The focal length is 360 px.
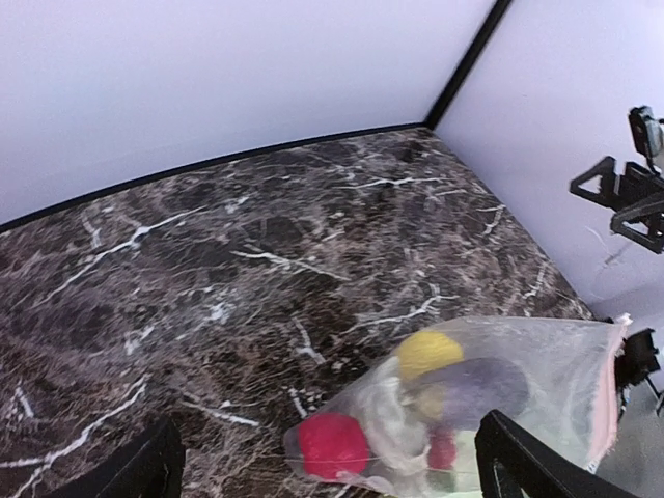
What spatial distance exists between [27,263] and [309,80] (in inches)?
20.96

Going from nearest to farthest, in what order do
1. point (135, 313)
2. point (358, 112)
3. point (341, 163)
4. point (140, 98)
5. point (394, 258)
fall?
point (135, 313), point (140, 98), point (394, 258), point (341, 163), point (358, 112)

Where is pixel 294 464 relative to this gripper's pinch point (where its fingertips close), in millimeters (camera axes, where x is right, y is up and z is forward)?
(-33, -165, 227)

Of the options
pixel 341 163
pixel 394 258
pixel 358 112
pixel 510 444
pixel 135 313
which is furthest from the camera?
pixel 358 112

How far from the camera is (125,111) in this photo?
411 mm

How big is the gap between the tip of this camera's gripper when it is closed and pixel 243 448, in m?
0.30

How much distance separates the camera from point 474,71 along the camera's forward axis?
795mm

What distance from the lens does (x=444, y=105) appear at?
88.1 centimetres

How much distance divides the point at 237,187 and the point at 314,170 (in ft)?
0.50

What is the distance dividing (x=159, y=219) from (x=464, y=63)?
0.81m

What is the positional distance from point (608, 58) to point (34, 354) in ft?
3.65

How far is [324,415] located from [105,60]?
474 millimetres

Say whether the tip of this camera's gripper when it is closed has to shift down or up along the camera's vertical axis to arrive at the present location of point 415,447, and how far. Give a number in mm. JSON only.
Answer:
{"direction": "down", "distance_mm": 98}

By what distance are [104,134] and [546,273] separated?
0.88 m

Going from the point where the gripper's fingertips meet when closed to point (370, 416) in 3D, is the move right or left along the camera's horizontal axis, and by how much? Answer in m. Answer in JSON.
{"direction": "right", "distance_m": 0.036}

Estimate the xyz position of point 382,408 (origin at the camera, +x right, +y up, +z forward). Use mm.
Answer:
(47, -126, 263)

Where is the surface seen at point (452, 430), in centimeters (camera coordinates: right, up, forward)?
(9.7, -13.5, 23.2)

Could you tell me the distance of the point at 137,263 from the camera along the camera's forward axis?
41.7cm

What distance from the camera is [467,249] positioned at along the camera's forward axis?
64.0 cm

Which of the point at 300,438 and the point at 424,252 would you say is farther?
the point at 424,252

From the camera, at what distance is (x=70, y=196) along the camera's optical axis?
442mm

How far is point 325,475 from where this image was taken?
28.8cm

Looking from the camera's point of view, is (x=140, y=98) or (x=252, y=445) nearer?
(x=252, y=445)

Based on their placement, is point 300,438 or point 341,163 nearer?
point 300,438

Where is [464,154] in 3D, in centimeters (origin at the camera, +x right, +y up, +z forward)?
(38.6, 26.4, 90.2)

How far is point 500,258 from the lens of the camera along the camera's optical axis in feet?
2.16

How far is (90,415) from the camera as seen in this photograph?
29.4cm
